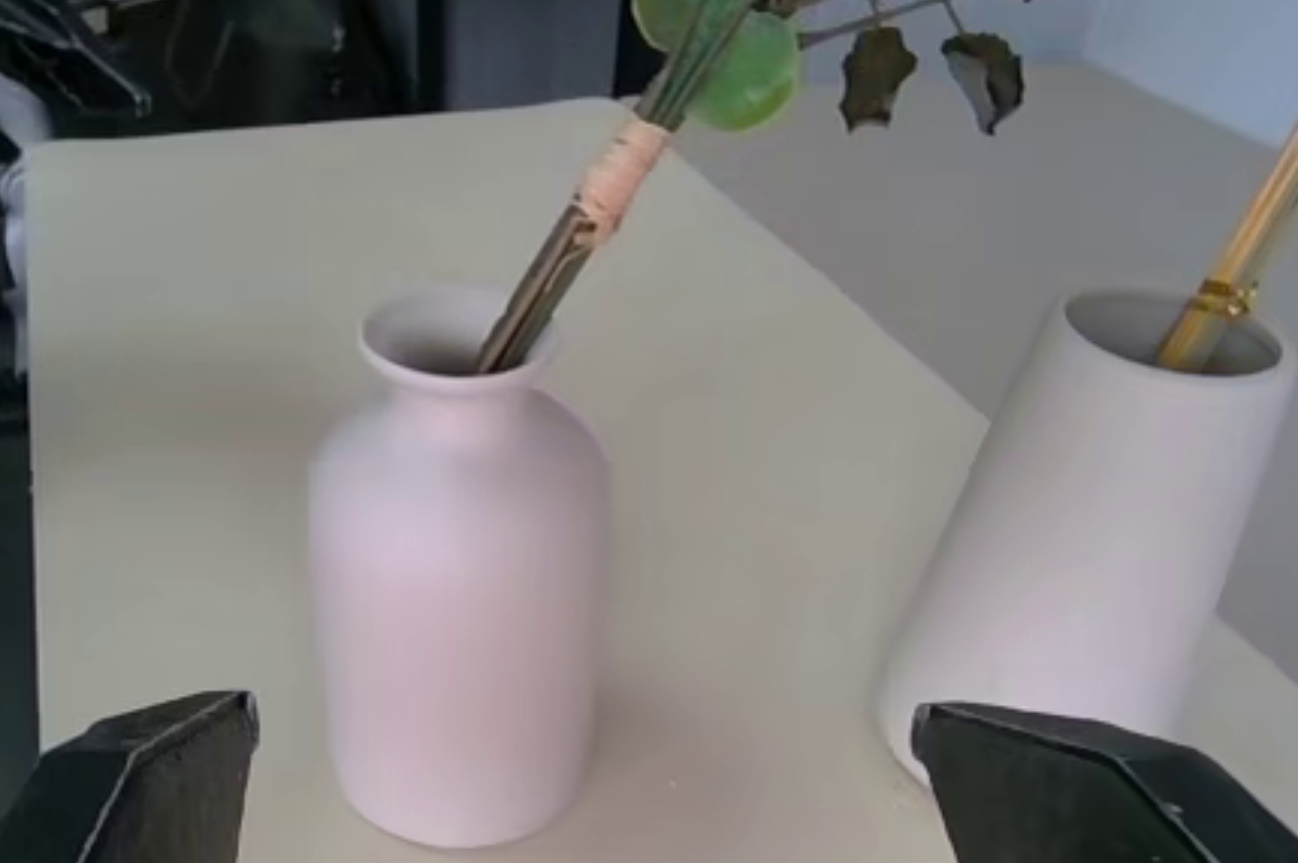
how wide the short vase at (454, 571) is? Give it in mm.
Maybe 72 mm.
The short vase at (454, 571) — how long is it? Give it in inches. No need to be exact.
Around 6 in long.
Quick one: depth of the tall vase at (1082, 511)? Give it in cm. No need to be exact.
About 28 cm from the camera.
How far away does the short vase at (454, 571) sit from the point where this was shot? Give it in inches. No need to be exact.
It's roughly 11 in from the lens.
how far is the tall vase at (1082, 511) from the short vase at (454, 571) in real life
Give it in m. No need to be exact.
Around 0.15 m, point to point.
